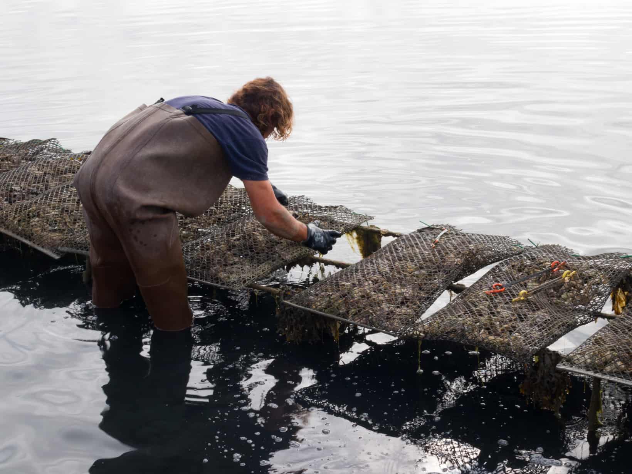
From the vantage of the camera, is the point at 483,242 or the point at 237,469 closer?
the point at 237,469

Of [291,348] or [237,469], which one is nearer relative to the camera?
[237,469]

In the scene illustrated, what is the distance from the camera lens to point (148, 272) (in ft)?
15.3

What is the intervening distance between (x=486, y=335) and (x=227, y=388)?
173cm

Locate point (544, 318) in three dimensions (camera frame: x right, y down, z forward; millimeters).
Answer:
(1462, 520, 4324)

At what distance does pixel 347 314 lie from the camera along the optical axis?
183 inches

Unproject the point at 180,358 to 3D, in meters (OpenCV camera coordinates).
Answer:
(-0.99, 0.88, 4.91)

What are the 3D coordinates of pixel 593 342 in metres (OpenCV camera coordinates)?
(1.63, 0.62, 3.96)

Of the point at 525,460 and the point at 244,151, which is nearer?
the point at 525,460

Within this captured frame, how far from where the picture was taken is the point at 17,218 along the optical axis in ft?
21.1

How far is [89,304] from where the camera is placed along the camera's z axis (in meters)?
5.72

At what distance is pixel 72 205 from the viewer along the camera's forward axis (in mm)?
6512

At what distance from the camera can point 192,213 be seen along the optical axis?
4.66 metres

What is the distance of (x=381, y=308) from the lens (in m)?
4.59

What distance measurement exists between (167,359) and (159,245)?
0.89m

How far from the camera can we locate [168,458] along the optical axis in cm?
383

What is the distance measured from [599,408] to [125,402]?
291cm

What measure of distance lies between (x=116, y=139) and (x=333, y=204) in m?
4.51

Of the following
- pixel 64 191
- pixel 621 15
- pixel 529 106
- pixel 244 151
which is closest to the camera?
pixel 244 151

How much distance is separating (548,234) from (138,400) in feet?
15.8

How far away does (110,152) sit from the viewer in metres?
4.47

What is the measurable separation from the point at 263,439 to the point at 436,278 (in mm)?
1718

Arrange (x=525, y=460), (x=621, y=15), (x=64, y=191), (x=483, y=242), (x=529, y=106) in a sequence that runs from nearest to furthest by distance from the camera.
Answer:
(x=525, y=460), (x=483, y=242), (x=64, y=191), (x=529, y=106), (x=621, y=15)
